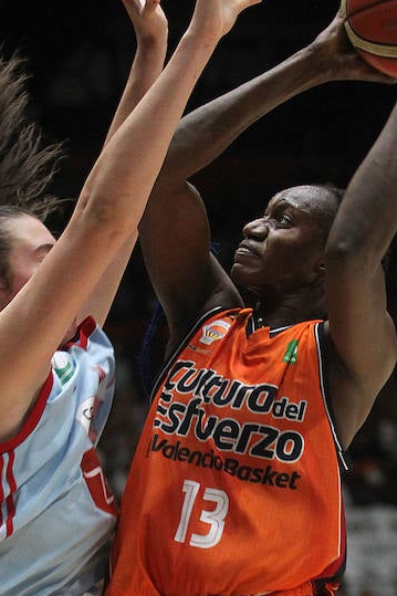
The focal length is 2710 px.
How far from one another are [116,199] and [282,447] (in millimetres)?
930

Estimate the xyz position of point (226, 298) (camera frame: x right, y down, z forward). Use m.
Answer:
(0.06, 0.00, 6.29)

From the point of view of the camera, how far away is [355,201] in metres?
5.29

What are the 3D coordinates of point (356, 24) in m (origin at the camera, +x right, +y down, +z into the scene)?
(0.34, -0.58, 5.78)

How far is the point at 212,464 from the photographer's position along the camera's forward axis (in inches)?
222

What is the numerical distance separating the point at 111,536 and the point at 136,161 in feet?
3.59

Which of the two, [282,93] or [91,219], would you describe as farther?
[282,93]

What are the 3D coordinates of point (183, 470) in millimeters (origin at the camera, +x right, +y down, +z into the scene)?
(-32, 362, 5669)

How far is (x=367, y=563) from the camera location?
76.2ft

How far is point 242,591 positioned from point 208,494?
213 millimetres

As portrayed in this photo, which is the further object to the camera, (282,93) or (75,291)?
(282,93)

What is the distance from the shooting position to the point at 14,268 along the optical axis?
18.1ft

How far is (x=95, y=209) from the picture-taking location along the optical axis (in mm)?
4866

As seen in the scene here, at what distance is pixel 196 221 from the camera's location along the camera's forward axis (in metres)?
6.14

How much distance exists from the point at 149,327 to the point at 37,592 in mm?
1405

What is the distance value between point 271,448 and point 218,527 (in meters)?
0.20

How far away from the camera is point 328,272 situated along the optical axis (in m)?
5.31

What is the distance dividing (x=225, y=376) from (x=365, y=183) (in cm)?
69

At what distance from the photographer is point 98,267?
194 inches

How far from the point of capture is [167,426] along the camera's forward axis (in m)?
5.75
